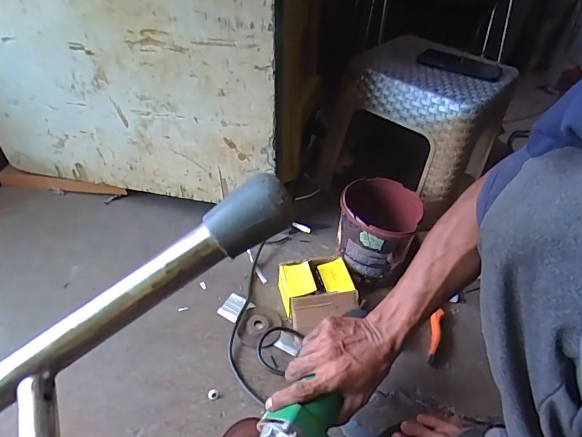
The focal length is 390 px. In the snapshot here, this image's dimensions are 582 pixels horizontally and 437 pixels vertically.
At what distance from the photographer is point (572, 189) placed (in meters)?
0.246

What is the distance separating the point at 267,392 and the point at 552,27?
1868mm

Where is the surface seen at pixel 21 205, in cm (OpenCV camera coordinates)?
(-56.6, -2.7, 81.5)

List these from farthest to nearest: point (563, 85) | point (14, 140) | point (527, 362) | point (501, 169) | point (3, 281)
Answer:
point (563, 85), point (14, 140), point (3, 281), point (501, 169), point (527, 362)

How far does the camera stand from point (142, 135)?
71.5 cm

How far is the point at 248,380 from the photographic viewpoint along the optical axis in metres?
0.578

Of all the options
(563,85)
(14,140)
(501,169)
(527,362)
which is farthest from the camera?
(563,85)

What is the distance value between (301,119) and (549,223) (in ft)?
2.653

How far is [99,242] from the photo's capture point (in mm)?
772

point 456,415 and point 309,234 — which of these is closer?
point 456,415

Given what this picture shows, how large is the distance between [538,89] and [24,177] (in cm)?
180.6

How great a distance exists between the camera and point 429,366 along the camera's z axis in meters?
0.615

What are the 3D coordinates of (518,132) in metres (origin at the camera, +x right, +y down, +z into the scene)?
(0.686, -0.259, 1.167)

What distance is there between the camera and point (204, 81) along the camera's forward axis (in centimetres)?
62.7

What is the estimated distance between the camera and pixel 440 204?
774mm

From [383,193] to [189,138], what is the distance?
367 millimetres

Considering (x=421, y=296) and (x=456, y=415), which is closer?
(x=421, y=296)

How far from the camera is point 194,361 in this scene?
1.951ft

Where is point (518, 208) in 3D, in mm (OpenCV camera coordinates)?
(160, -7, 273)

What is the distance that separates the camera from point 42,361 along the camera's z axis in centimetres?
19.1

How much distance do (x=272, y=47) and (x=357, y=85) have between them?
26.7 centimetres

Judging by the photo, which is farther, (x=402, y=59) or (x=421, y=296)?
(x=402, y=59)

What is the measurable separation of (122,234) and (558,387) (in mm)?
752
